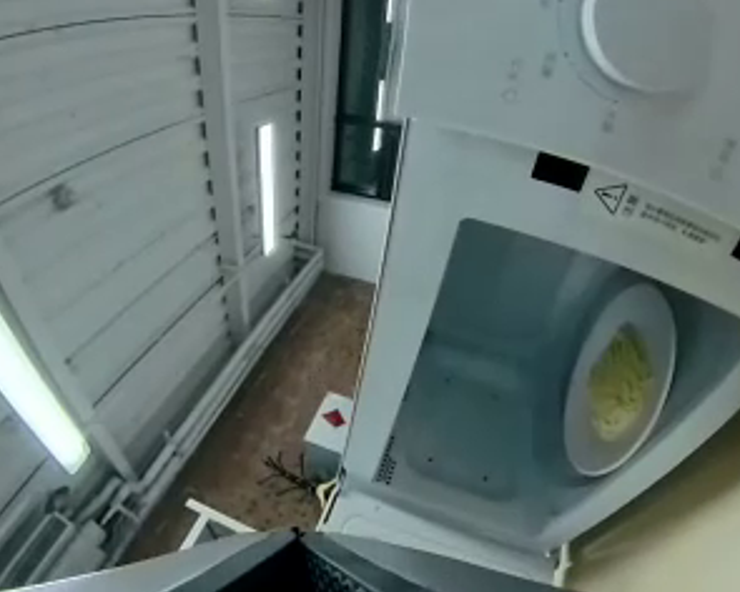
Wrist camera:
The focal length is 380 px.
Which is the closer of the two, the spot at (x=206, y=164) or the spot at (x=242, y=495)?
the spot at (x=242, y=495)

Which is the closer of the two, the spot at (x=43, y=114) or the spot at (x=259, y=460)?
the spot at (x=43, y=114)

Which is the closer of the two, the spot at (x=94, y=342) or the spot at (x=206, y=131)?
the spot at (x=94, y=342)

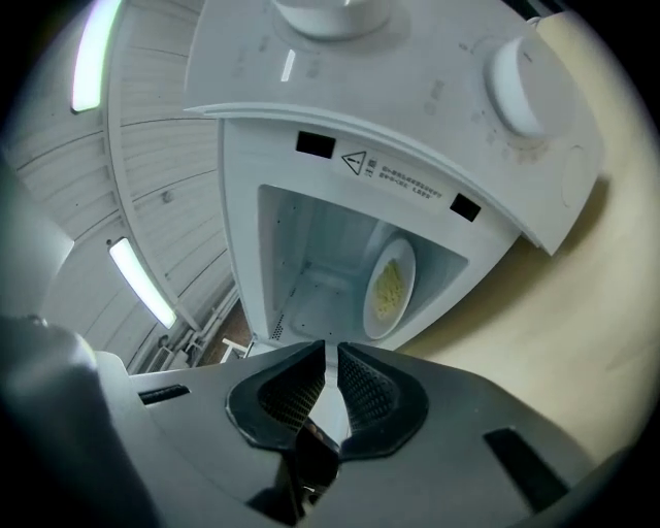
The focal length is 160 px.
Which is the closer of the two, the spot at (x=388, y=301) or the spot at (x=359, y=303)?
the spot at (x=388, y=301)

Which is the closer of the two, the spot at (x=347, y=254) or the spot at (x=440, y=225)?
the spot at (x=440, y=225)

